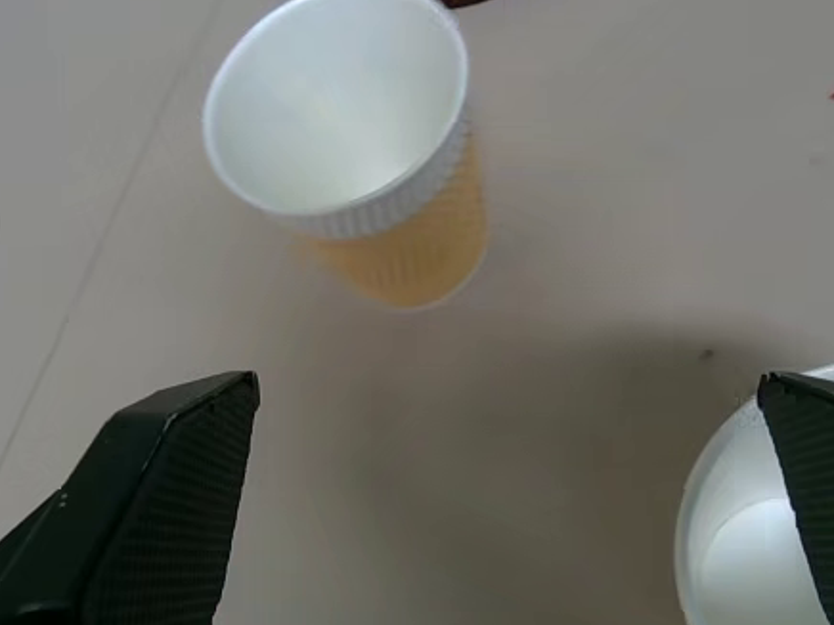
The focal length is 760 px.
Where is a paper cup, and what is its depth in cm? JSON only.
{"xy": [337, 130], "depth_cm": 24.0}
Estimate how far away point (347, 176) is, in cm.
24.9
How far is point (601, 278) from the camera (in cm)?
25.4
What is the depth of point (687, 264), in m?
0.247
